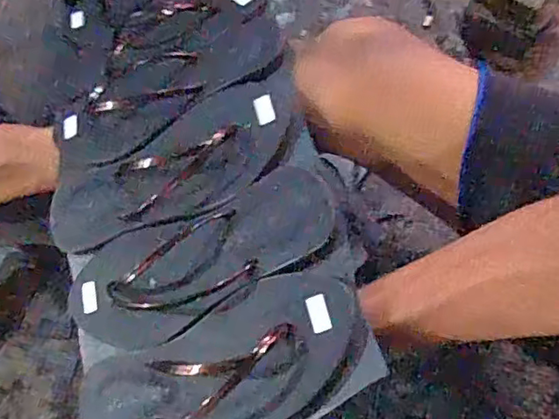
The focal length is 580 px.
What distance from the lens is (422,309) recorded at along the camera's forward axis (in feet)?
1.26

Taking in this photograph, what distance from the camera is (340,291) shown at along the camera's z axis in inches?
16.00

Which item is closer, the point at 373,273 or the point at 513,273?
the point at 513,273

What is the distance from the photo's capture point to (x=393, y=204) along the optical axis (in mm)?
425

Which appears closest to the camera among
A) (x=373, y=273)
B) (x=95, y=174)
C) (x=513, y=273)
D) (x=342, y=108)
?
(x=513, y=273)

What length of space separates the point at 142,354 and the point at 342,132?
229mm

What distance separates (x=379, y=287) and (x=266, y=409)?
0.11 meters

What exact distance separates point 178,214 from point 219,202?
0.122ft

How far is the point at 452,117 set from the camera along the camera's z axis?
17.50 inches

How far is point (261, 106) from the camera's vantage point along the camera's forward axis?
0.46 m

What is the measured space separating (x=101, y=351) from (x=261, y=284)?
149 millimetres

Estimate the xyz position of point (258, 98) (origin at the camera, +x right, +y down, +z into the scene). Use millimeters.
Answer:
(-17, -88, 459)

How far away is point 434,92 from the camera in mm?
448

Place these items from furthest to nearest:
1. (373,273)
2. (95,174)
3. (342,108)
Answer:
(95,174) > (342,108) > (373,273)

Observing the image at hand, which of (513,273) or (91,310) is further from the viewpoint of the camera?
(91,310)

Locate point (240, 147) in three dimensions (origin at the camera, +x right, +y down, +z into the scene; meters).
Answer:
(-0.030, -0.049, 0.455)

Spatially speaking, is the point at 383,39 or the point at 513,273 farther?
the point at 383,39

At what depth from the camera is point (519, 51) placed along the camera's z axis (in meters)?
0.64

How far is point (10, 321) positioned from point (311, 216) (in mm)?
370

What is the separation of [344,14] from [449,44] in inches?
4.98

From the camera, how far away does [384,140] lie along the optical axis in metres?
0.45

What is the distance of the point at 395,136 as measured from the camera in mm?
445

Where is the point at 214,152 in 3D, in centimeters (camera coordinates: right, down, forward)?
(-5.1, -4.5, 45.8)
